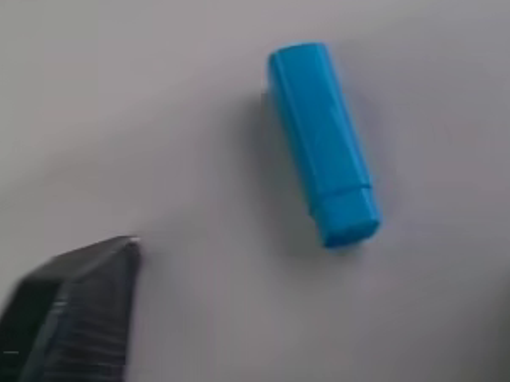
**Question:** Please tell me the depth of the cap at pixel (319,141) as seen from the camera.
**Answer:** About 10.7 centimeters.

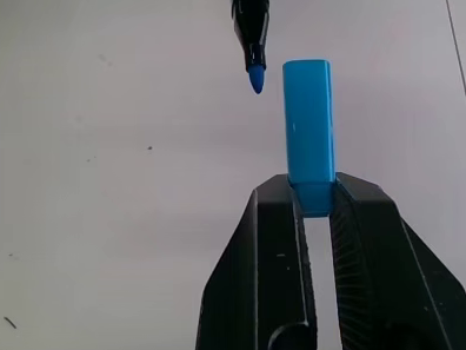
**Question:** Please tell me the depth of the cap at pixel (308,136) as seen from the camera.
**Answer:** About 9.9 centimeters.

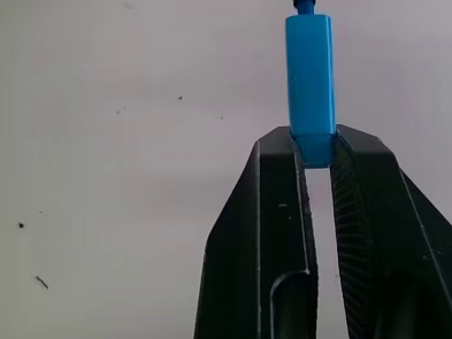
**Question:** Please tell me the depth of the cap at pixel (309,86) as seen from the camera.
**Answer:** About 10.0 centimeters.

